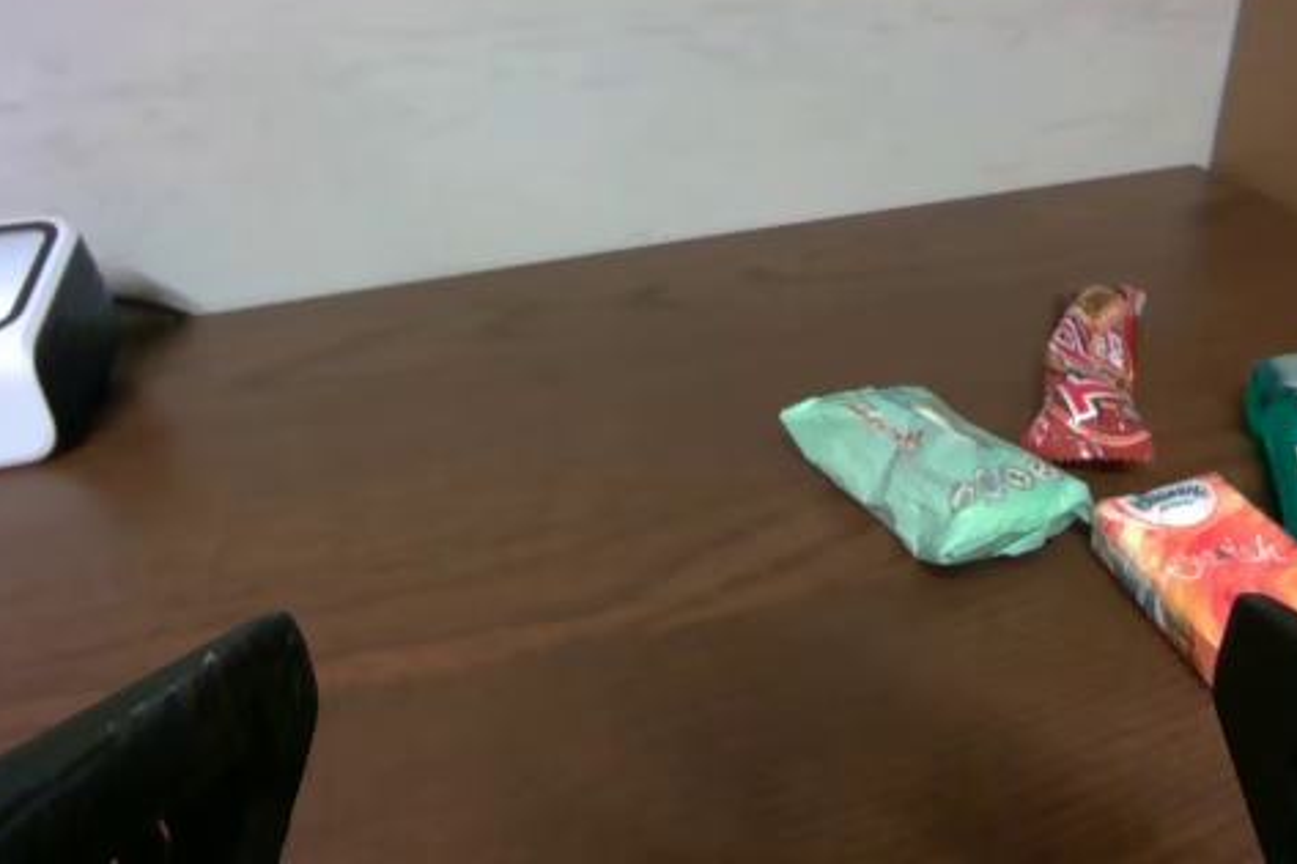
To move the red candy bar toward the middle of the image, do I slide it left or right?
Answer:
left
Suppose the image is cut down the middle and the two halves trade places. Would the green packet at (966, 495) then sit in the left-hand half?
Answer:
yes
